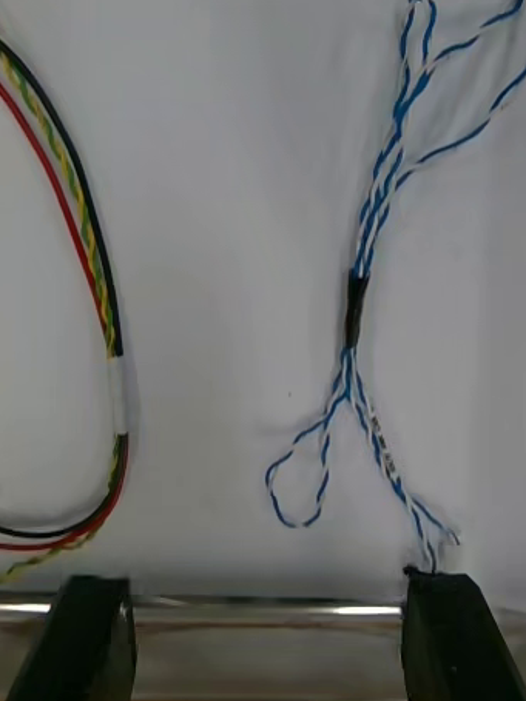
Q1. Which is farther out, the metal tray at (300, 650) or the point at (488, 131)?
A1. The metal tray at (300, 650)

